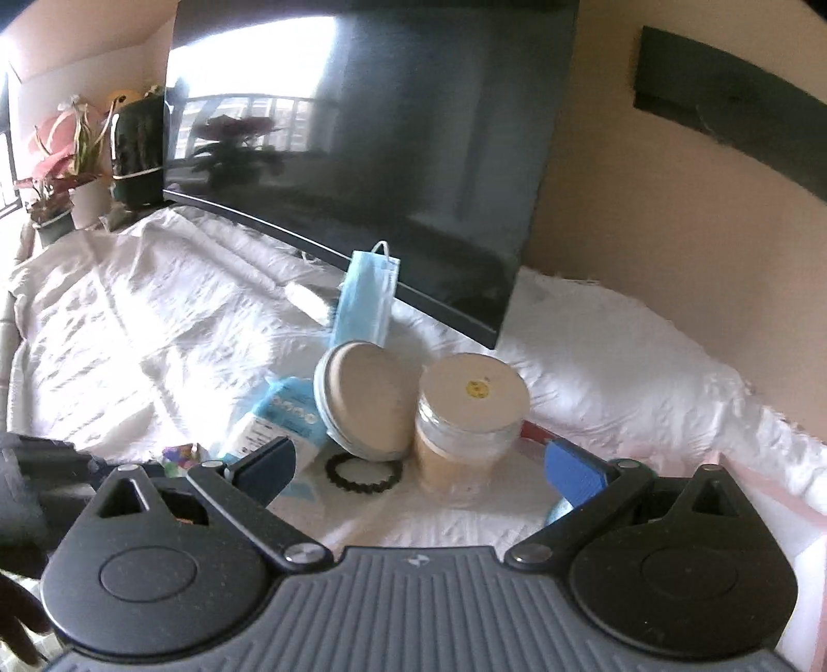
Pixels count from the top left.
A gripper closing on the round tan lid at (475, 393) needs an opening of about 0.074m.
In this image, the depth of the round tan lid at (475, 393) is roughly 0.254m.
